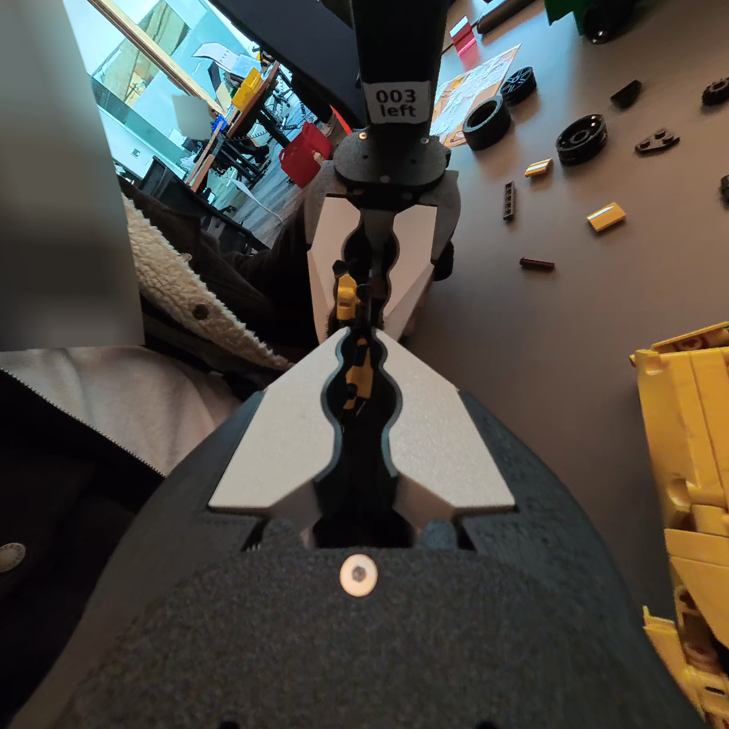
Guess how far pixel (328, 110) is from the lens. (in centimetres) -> 265.2 centimetres
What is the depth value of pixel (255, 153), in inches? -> 154.3 inches
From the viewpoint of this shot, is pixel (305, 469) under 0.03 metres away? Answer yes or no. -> no
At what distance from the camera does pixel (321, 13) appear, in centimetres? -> 89.4 centimetres
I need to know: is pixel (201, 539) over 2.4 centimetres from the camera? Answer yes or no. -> yes
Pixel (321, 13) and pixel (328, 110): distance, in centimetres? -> 212.3 centimetres
